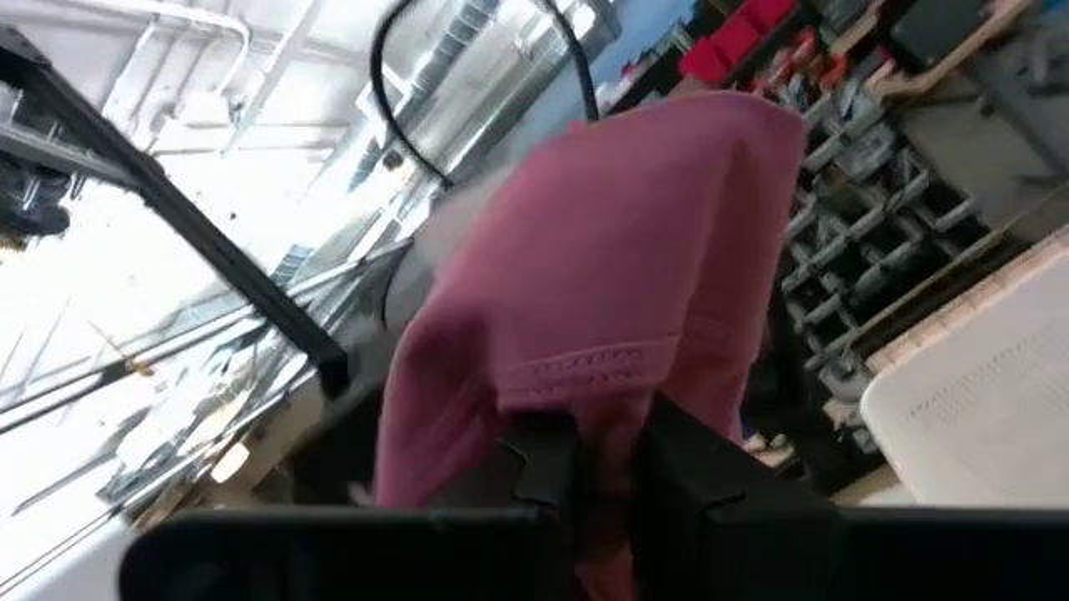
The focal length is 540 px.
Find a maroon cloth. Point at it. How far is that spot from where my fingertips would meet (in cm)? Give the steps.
Where the fingertips would meet: pixel (587, 395), depth ≈ 10.9 cm
Maroon cloth: pixel (595, 306), depth ≈ 8.7 cm
Forward = object depth − fingertip depth = 8.7 − 10.9 = -2.2 cm
Right of the fingertips ≈ -0.1 cm
Down from the fingertips ≈ -1.8 cm
Distance = √(forward² + right² + down²) = √((-2.2)² + (-0.1)² + (-1.8)²) = 2.8 cm
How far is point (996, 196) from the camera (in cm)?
238.4
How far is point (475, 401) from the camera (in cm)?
9.3
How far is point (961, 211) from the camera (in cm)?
189.9
